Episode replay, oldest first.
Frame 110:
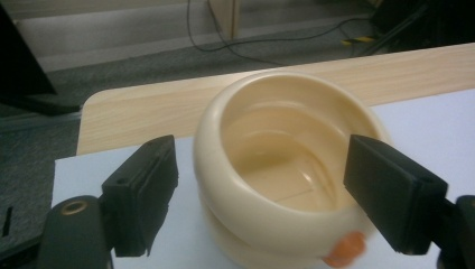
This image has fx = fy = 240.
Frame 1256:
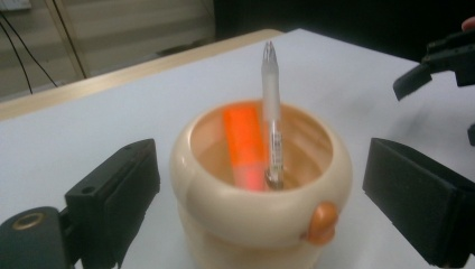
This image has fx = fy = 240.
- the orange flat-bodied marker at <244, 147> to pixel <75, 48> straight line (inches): 57.5
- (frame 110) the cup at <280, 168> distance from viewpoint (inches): 7.5
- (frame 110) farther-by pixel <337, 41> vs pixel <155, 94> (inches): 49.5
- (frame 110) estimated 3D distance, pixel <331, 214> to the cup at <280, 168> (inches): 4.2
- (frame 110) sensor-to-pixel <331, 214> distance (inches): 3.2
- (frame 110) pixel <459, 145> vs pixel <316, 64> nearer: pixel <459, 145>
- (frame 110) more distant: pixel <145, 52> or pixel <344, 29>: pixel <344, 29>
